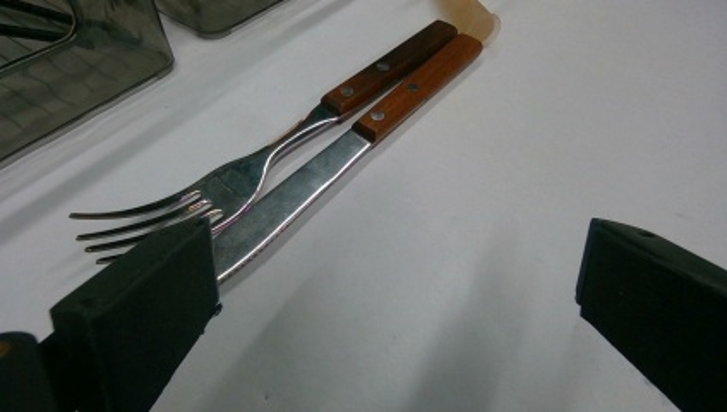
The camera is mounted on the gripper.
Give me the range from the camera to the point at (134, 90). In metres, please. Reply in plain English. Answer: Around 0.167 m.
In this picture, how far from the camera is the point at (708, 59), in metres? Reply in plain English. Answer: The camera is 0.230 m from the point at (708, 59).
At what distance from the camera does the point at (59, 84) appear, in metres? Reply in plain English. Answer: Around 0.142 m.
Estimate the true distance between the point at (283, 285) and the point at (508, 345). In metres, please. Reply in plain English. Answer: About 0.074 m apart.
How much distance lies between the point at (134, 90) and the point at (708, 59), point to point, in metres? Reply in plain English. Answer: 0.328 m or so.
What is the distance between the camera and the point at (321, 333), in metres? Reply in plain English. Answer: 0.114 m or so.
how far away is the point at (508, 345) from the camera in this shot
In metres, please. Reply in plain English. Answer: I'd say 0.117 m.
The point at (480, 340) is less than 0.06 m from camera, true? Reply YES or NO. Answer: NO
